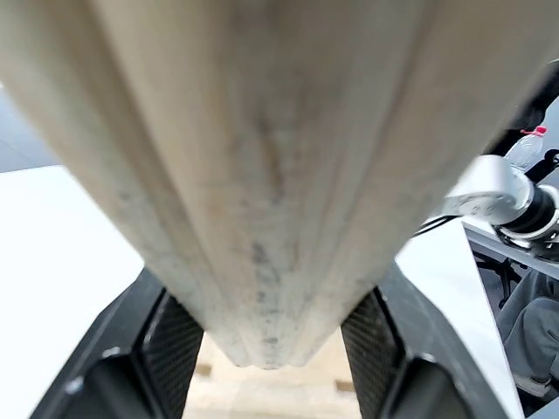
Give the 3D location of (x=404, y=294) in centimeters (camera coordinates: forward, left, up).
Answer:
(6.1, -2.9, -1.6)

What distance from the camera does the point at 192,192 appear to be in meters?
0.041

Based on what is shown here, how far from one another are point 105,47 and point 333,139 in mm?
29

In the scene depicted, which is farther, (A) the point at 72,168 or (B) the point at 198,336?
(B) the point at 198,336

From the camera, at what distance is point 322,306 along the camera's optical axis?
64 millimetres

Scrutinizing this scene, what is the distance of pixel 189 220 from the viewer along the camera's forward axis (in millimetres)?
45

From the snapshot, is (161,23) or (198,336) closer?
(161,23)

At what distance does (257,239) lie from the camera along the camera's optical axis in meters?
0.047

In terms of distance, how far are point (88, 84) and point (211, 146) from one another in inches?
0.61

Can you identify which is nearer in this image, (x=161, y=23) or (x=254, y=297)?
(x=161, y=23)

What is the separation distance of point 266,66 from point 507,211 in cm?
36.1

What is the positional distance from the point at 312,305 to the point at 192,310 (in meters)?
0.030

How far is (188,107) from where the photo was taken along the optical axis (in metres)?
0.033

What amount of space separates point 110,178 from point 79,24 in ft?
0.062

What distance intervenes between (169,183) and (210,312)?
38mm

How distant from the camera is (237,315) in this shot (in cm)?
6.5

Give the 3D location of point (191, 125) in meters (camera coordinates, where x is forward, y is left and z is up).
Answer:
(0.034, 0.011, 0.013)

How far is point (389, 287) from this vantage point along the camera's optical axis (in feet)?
0.204

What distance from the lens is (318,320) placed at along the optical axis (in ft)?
0.228

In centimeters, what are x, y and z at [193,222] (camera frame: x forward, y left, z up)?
(4.5, 1.5, 0.0)

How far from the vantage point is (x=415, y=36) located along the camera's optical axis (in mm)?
30
